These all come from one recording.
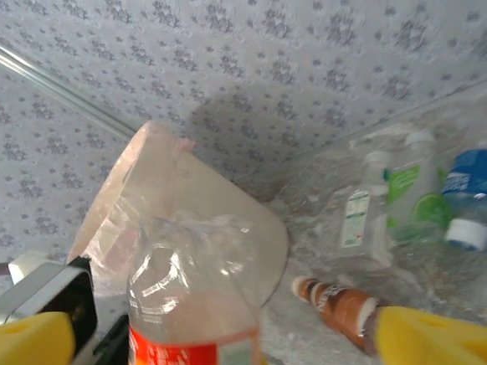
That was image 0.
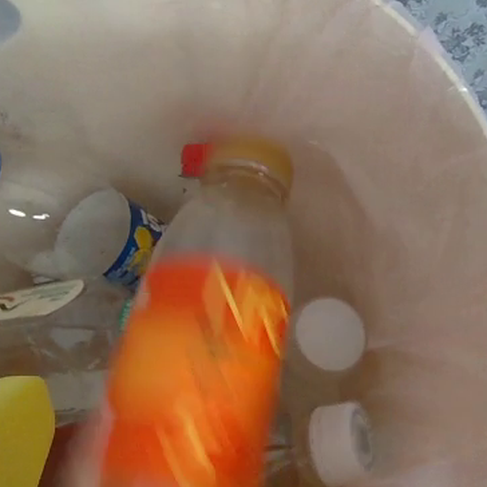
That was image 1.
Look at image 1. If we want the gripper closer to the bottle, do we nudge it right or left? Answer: left
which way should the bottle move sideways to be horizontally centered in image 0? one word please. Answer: left
